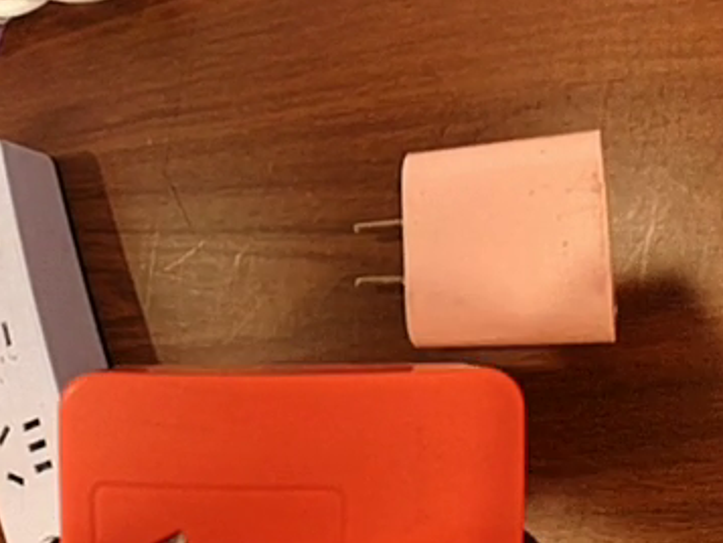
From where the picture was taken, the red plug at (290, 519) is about seventy-eight millimetres away.
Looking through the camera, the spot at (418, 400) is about eighty-one millimetres away.
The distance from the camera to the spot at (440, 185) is one hundred thirty-eight millimetres.
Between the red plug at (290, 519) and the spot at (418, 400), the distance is twenty-one millimetres.
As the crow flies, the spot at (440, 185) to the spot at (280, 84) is seventy-one millimetres.
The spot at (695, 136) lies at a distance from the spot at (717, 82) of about fourteen millimetres.
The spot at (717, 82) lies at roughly one hundred forty-two millimetres from the camera.
